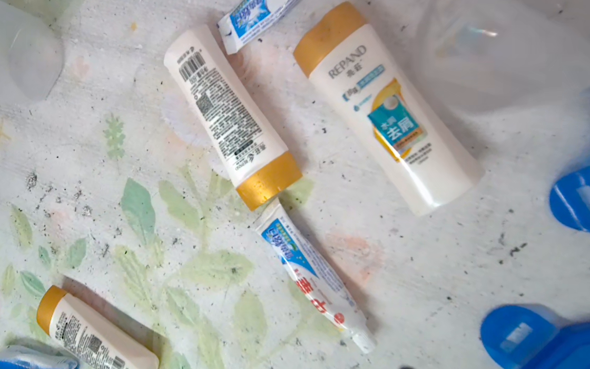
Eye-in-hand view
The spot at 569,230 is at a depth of 23 centimeters.
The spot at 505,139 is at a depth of 23 centimeters.
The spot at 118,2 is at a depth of 26 centimeters.
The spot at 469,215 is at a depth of 23 centimeters.
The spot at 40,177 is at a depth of 29 centimeters.
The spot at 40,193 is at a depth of 29 centimeters.
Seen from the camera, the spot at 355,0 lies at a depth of 23 centimeters.
